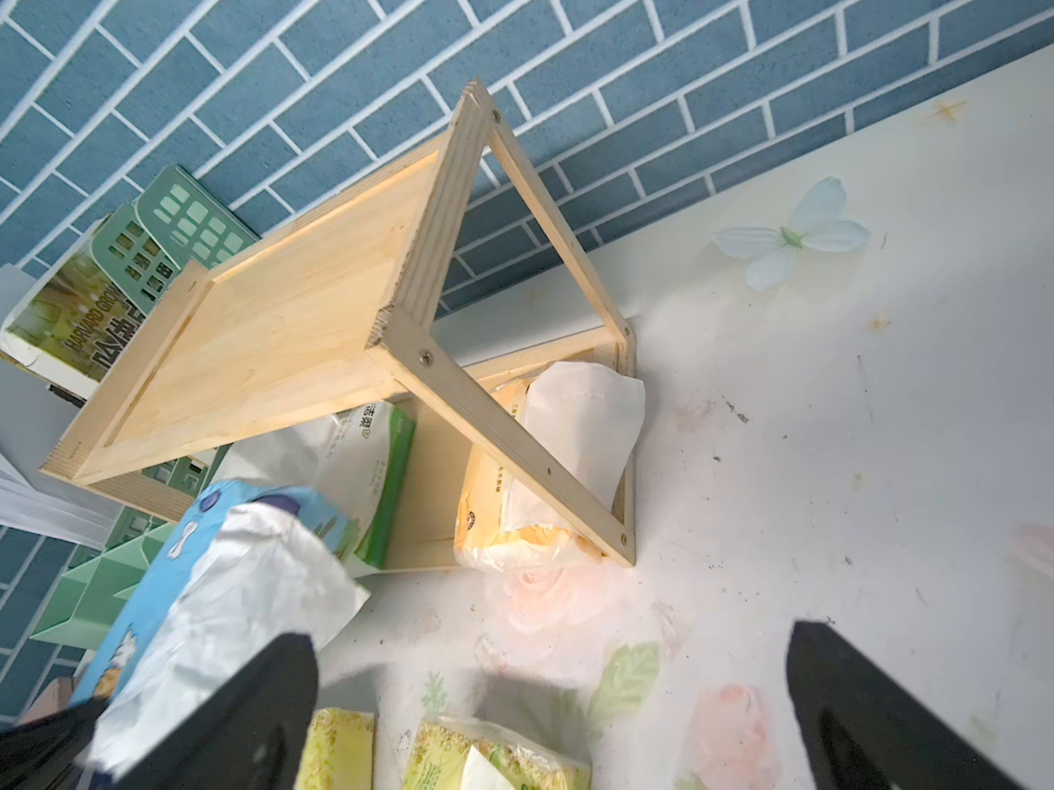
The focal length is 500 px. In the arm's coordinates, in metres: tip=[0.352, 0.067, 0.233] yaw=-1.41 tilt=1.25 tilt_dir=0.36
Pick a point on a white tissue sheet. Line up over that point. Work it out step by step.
White tissue sheet: pixel (582, 400)
Going straight down, the gripper lands at: (778, 769)
Error right in the image ≈ -0.060 m
Error up in the image ≈ 0.186 m
Image right, in the arm's axes = (cos(yaw), sin(yaw)) = (cos(-1.41), sin(-1.41)) = (0.160, -0.987)
Image up, in the arm's axes = (-sin(yaw), cos(yaw)) = (0.987, 0.160)
Move = error right · image right + error up · image up = -0.060 · (0.160, -0.987) + 0.186 · (0.987, 0.160) = (0.174, 0.089) m
Target = tip + move = (0.352, 0.067) + (0.174, 0.089) = (0.526, 0.156) m
Distance to move = √(0.174² + 0.089²) = 0.195 m
Lined up already (within 0.02 m)? 0.195 ≥ 0.02, so no
